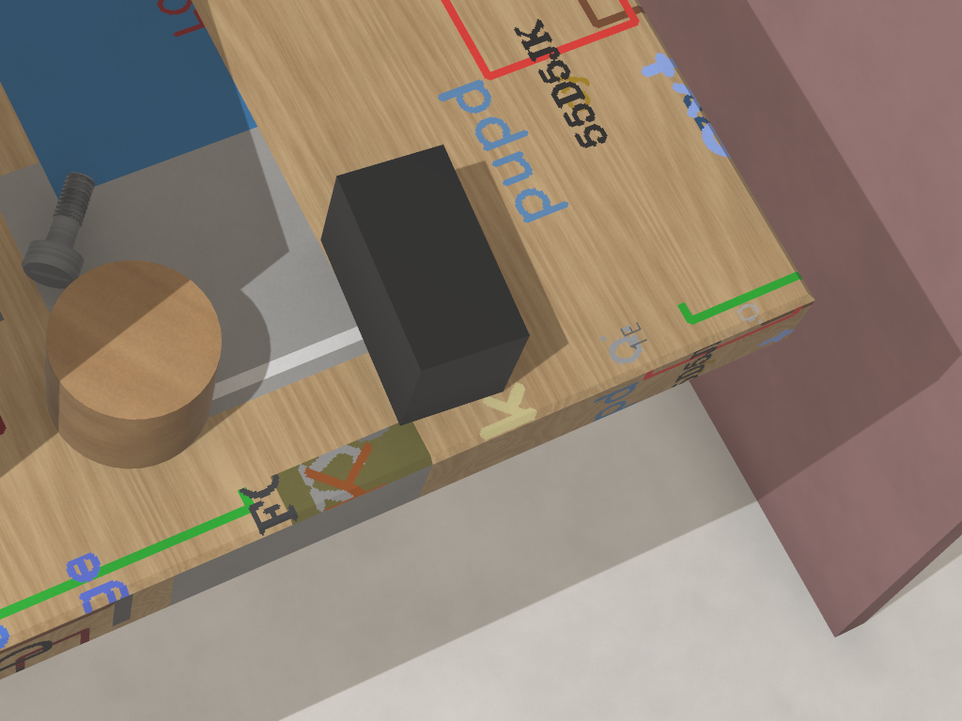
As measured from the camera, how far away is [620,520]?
51.78 inches

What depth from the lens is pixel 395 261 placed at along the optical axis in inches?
23.33

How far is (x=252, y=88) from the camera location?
648mm

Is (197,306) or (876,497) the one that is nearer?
(197,306)

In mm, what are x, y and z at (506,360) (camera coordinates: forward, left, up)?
(602, -7, 0)

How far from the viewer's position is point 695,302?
2.118ft

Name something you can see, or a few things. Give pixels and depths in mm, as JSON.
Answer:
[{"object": "bolt", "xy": [61, 237], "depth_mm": 608}]

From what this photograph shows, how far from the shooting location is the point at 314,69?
0.65 metres

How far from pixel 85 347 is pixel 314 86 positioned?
119mm

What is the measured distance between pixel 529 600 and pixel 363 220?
714mm

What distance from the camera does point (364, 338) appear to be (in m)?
0.62

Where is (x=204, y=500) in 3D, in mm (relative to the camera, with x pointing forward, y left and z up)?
(598, 71, -36)

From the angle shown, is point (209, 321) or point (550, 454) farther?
point (550, 454)

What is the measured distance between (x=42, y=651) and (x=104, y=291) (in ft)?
0.31

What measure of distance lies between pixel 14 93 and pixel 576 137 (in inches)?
6.13

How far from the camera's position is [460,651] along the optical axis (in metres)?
1.27

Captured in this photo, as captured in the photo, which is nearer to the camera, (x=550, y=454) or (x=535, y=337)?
(x=535, y=337)

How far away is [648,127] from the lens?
665mm
